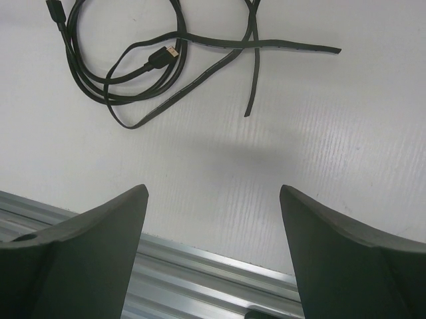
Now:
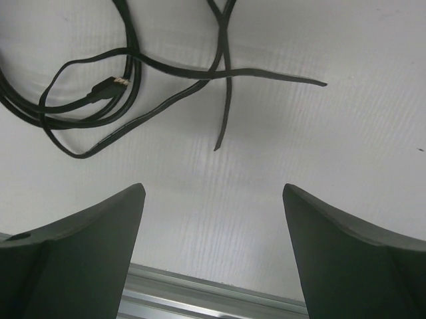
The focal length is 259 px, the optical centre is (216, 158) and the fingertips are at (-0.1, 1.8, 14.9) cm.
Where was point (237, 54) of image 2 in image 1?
[264, 30]
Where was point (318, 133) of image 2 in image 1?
[338, 97]
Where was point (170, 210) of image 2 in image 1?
[203, 180]
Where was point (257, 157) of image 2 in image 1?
[283, 124]
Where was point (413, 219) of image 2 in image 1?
out of view
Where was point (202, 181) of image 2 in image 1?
[233, 149]
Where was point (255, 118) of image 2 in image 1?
[280, 86]
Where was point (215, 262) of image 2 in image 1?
[243, 237]
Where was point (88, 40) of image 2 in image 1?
[148, 34]
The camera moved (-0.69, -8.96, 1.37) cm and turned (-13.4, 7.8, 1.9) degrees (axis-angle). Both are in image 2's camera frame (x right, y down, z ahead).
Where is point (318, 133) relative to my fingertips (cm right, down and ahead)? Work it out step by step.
Match in image 1: (338, 97)
Lens distortion: small
With the camera's turn undone = (338, 97) rotated by (13.4, -7.8, -1.9) degrees = (303, 30)
Parallax in y = 30 − 133 = -103 px
Pixels from centre = 30 − 158 = -128 px
Depth = (focal length × move down − pixels from centre × move ahead) / parallax = (259 × (-8.96) − (-128) × 1.37) / (-103) = (-2320.64 − (-175.36)) / (-103) = -2145.28 / (-103) = 20.8 cm
Right of the camera = (x − centre x) × depth / focal length = (318 − 216) × 20.8 / 259 = 8.2 cm
Down from the camera = (y − centre y) × depth / focal length = (133 − 158) × 20.8 / 259 = -2.0 cm
Offset = (right, down, depth) − fingertips = (8.2, -2.0, 20.8) − (-0.1, 1.8, 14.9) = (8.3, -3.8, 5.9) cm
Between the fingers? no
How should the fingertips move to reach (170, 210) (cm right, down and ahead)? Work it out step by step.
Match in image 1: (203, 180)
Lens distortion: small
With the camera's turn undone = (203, 180) rotated by (13.4, -7.8, -1.9) degrees = (167, 120)
Parallax in y = 120 − 210 = -90 px
Pixels from centre = 120 − 158 = -38 px
Depth = (focal length × move down − pixels from centre × move ahead) / parallax = (259 × (-8.96) − (-38) × 1.37) / (-90) = (-2320.64 − (-52.06)) / (-90) = -2268.58 / (-90) = 25.2 cm
Right of the camera = (x − centre x) × depth / focal length = (170 − 216) × 25.2 / 259 = -4.5 cm
Down from the camera = (y − centre y) × depth / focal length = (210 − 158) × 25.2 / 259 = 5.1 cm
Offset = (right, down, depth) − fingertips = (-4.5, 5.1, 25.2) − (-0.1, 1.8, 14.9) = (-4.4, 3.3, 10.3) cm
Between the fingers? no
